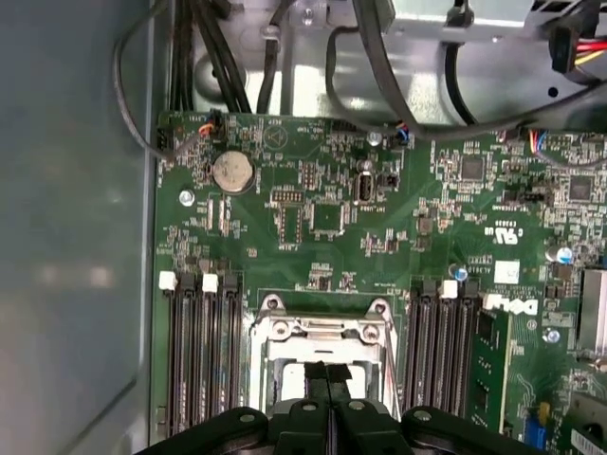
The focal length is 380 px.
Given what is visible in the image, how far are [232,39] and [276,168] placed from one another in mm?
79

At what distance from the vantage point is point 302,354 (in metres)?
0.188

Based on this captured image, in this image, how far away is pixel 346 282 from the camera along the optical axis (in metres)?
0.196

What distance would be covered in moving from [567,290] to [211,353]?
190mm

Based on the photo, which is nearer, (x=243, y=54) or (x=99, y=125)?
(x=99, y=125)

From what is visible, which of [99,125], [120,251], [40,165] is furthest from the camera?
[120,251]

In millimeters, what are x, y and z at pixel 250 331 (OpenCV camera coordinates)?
(-27, 51, 194)

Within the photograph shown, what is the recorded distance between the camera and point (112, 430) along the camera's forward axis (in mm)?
161

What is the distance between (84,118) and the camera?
0.431 feet

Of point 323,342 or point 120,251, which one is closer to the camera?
point 120,251

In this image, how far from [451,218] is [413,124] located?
0.189 ft

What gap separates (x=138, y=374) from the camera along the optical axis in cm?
18.6

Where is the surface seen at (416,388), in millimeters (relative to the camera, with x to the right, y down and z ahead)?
(60, 82, 196)

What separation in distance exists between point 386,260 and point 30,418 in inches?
6.14

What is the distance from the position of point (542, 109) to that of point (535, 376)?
0.139 m

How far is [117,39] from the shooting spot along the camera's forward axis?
151 mm

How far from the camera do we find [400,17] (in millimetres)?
110

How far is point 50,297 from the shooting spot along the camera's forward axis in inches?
4.61

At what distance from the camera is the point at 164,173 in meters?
0.192

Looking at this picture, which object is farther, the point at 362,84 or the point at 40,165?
the point at 362,84

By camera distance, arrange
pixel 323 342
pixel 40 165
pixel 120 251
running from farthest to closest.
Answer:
pixel 323 342 > pixel 120 251 > pixel 40 165

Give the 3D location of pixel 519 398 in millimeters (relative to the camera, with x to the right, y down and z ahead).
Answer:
(116, 90, 200)

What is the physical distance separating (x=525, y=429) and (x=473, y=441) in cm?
14.1
